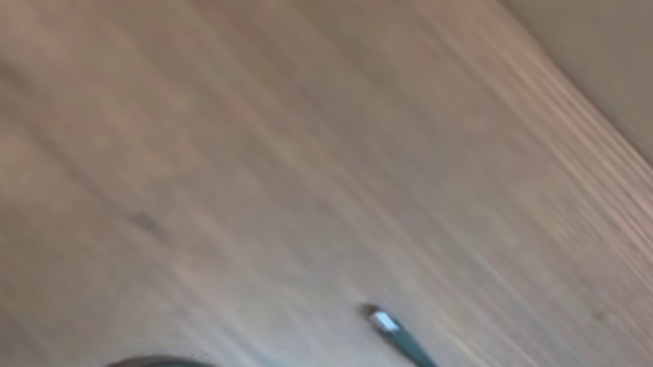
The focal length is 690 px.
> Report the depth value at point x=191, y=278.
The camera is 35.6 centimeters from point x=191, y=278.
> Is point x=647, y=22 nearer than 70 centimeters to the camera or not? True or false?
true
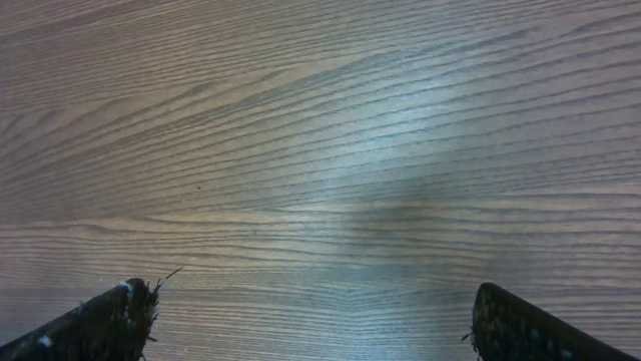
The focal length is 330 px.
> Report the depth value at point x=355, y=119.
The camera is 26.7 centimeters from point x=355, y=119.
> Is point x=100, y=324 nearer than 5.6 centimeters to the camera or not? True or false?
false
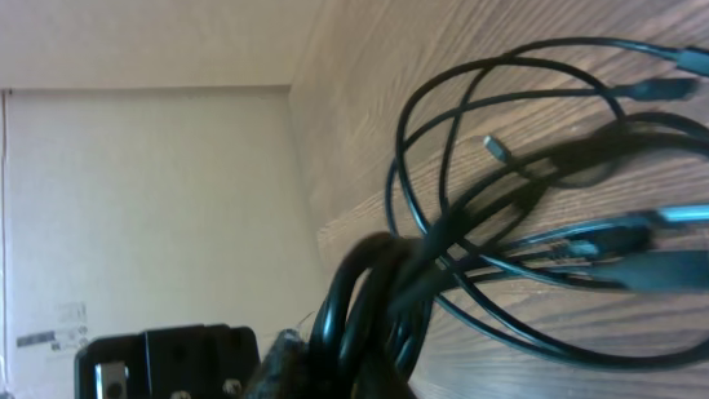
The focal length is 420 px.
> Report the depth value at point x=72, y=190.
The camera is 92.0 centimeters from point x=72, y=190.
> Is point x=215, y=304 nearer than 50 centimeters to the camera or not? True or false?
false
